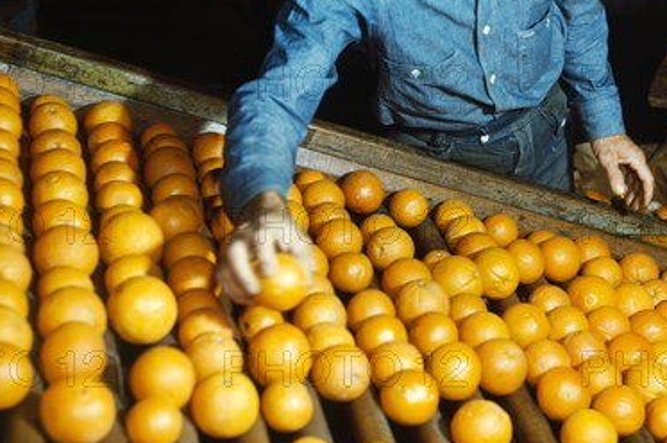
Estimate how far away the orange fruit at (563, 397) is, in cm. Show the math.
Opposite edges: (538, 405), (584, 380)
Actual size ≈ 11.7 cm
Size in the image = sqrt((584 - 538)^2 + (405 - 380)^2) = 52 px
Focal length ≈ 1080 px
Depth = focal length * actual size / size in the image = 1080 * 11.7 / 52 = 243.0 cm
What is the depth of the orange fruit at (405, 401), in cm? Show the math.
Opposite edges: (378, 397), (439, 397)
Actual size ≈ 12.8 cm
Size in the image = 439 - 378 = 61 px
Depth = focal length * actual size / size in the image = 1080 * 12.8 / 61 = 226.6 cm
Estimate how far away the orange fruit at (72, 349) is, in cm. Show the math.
Opposite edges: (39, 352), (106, 352)
Actual size ≈ 13.1 cm
Size in the image = 106 - 39 = 67 px
Depth = focal length * actual size / size in the image = 1080 * 13.1 / 67 = 211.2 cm
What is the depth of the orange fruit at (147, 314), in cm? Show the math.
Opposite edges: (107, 310), (178, 310)
Actual size ≈ 14.9 cm
Size in the image = 178 - 107 = 71 px
Depth = focal length * actual size / size in the image = 1080 * 14.9 / 71 = 226.6 cm
